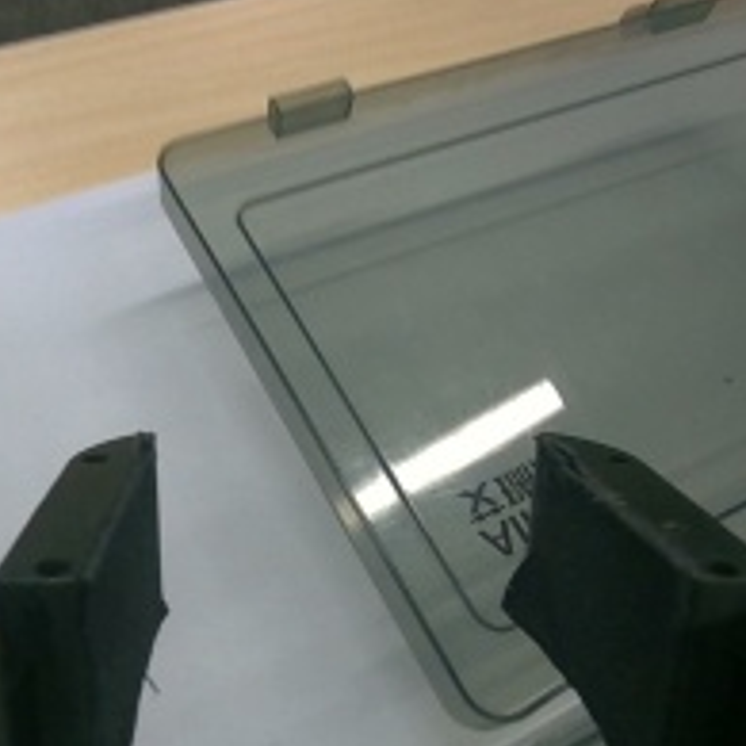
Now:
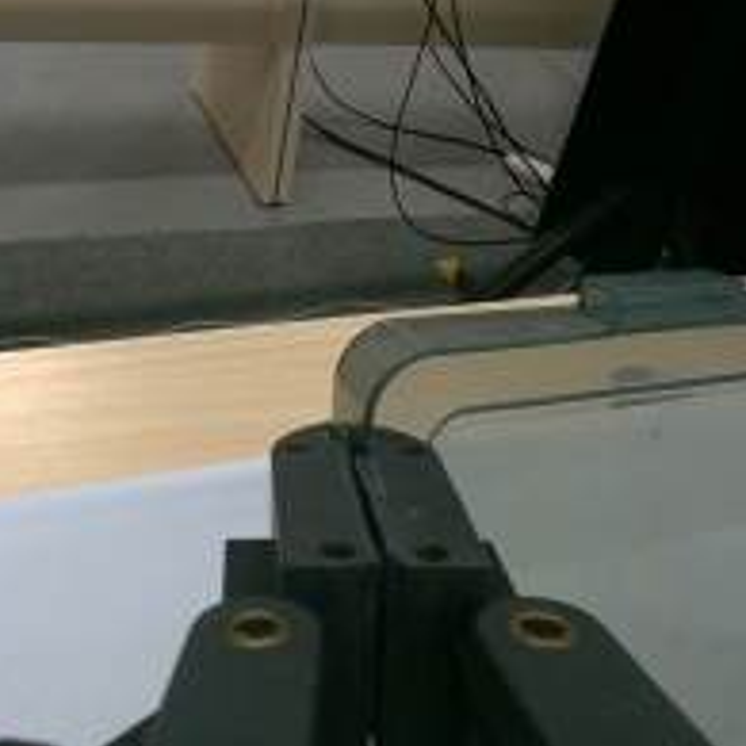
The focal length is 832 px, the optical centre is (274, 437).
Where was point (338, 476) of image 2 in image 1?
on the gripper
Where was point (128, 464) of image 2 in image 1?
[90, 178]
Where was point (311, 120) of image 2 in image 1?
out of view
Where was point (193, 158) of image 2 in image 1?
out of view
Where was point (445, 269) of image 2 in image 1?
out of view
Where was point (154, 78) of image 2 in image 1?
out of view
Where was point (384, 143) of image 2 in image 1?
out of view
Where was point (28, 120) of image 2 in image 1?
out of view
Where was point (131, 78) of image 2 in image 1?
out of view
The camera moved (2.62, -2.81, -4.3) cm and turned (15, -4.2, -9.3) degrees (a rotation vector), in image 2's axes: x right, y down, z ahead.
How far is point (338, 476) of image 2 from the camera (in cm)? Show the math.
In image 1: it moves with the camera, so can't triangulate
Depth by eye ≈ 9.8 cm
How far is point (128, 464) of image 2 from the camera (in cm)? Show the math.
In image 1: (90, 178)
Lens distortion: small
Without the rotation = (90, 178) rotated by (-15, 4.2, 9.3) degrees = (185, 385)
Parallax in y = 385 - 464 = -79 px
Pixels from centre = 385 - 437 = -52 px
Depth = (focal length * move down - pixels from centre * move ahead) / parallax = (832 * (-2.81) - (-52) * (-4.3)) / (-79) = (-2337.92 - 223.6) / (-79) = -2561.52 / (-79) = 32.4 cm
